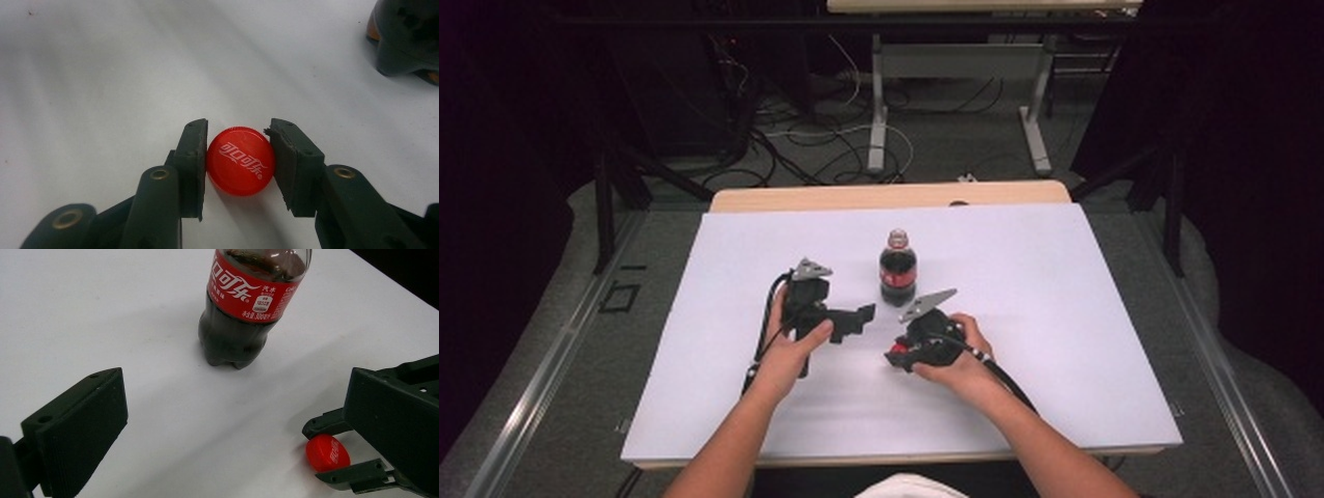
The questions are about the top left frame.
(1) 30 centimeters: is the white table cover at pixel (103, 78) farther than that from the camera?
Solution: No.
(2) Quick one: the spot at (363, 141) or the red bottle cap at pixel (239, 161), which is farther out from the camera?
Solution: spot at (363, 141)
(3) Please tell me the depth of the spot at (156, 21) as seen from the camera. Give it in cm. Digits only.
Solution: 16.5
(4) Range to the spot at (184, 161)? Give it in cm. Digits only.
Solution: 7.1
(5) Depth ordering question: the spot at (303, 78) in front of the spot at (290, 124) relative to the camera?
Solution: No.
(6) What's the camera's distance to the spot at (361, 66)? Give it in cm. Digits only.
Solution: 13.0
